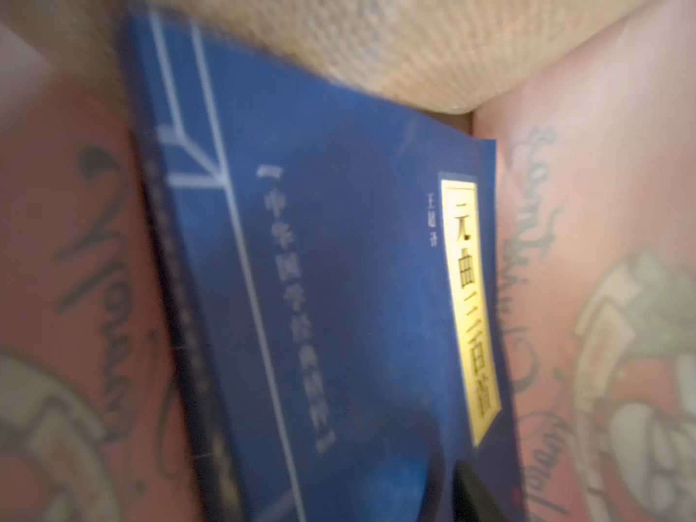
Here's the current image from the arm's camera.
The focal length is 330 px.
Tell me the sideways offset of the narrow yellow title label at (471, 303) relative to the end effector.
0.036 m to the right, roughly.
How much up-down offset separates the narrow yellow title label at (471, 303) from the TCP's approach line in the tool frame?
That's 0.033 m up, gripper frame.
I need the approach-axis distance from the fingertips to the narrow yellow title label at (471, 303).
Approximately 0.039 m.
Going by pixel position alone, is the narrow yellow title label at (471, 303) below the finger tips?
No.
